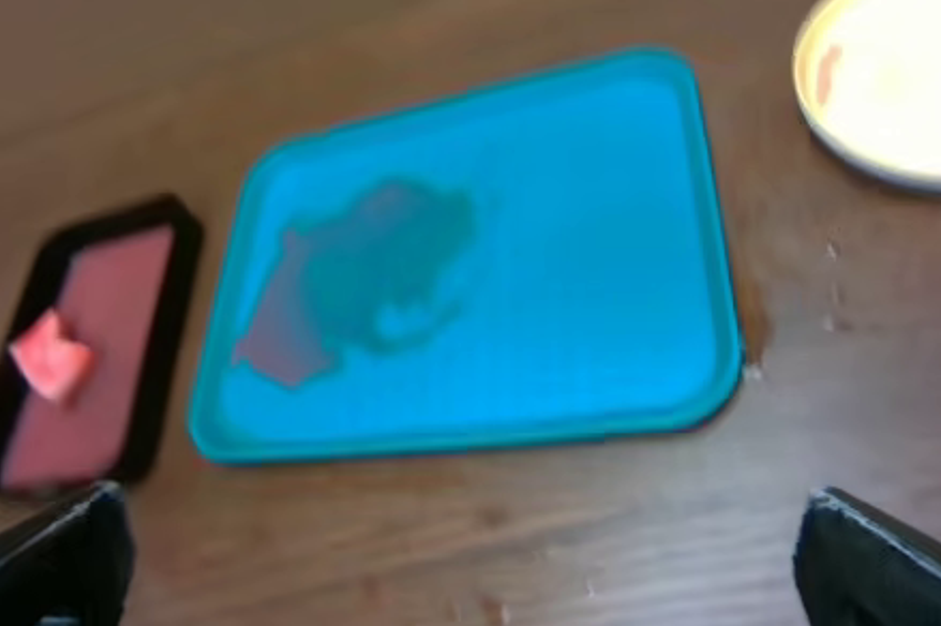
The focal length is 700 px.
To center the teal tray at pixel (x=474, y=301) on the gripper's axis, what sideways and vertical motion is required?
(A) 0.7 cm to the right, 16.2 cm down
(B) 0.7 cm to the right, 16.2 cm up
A
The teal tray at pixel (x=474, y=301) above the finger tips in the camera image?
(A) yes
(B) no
A
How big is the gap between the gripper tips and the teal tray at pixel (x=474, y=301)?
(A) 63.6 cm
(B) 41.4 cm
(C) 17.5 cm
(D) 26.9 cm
B
